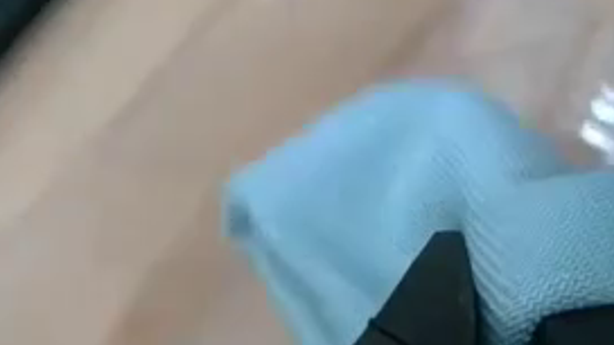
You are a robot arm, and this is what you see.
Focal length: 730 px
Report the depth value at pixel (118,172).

I'd say 28.9 cm.

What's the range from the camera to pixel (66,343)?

That's 26.4 cm.

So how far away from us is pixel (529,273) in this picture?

Close to 8.6 cm.

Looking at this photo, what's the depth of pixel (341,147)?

I'd say 13.8 cm.

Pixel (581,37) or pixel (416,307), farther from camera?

Probably pixel (581,37).

